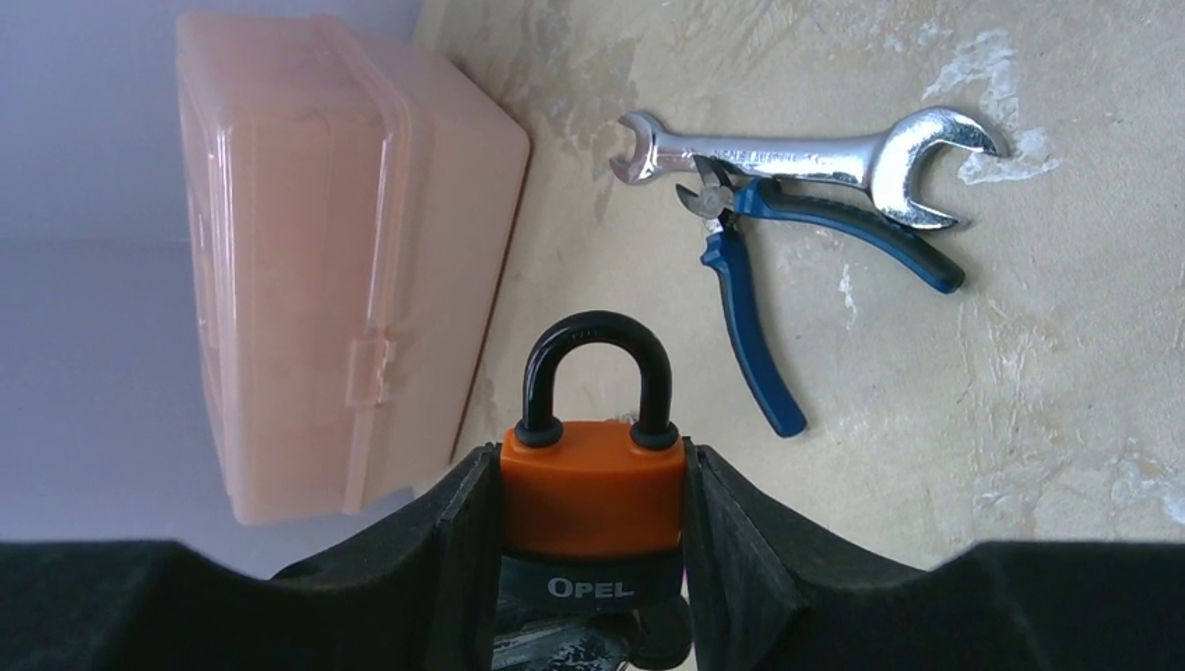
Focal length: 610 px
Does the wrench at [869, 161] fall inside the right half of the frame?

Yes.

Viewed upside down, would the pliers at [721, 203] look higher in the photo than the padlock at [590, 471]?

No.

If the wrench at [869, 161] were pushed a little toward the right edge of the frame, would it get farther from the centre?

Yes.

